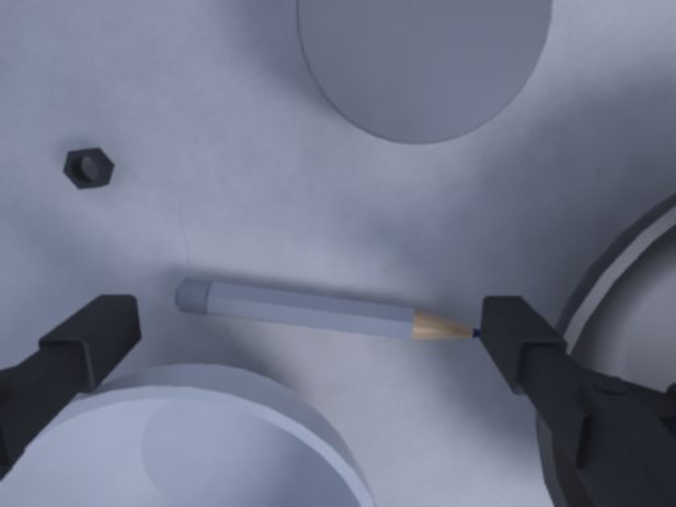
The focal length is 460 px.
Operator: Tell me the distance from the viewpoint to the nut at <77, 170>. Report lengths in cm. Digits only.
Robot: 11.8
Operator: The cylinder at <421, 61> — depth? Report lengths in cm. Digits only.
Robot: 9.0
Operator: I need the actual distance from the cylinder at <421, 61> to the surface at <605, 297>, not the on-screen one. Report lengths in cm. Digits only.
Robot: 8.1
Operator: What's the depth to the pencil at <313, 312>? Report lengths in cm. Digits only.
Robot: 12.2
